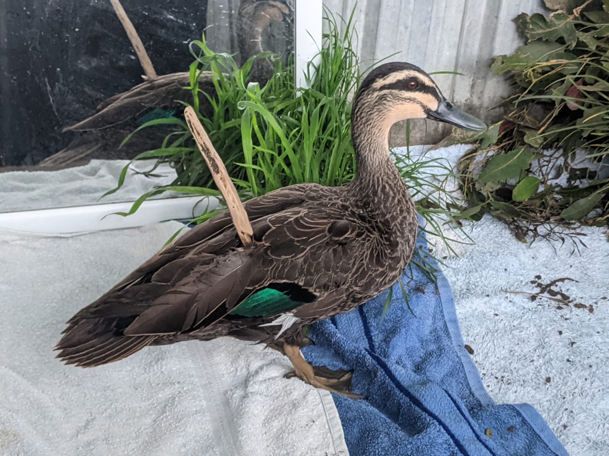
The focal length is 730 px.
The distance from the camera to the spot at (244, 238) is 66.6 centimeters.
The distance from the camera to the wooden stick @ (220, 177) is 61.7 centimeters.
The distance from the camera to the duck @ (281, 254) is 67.3 centimeters.
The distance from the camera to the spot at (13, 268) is 91.1 centimeters.
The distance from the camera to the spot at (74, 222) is 99.7 centimeters.
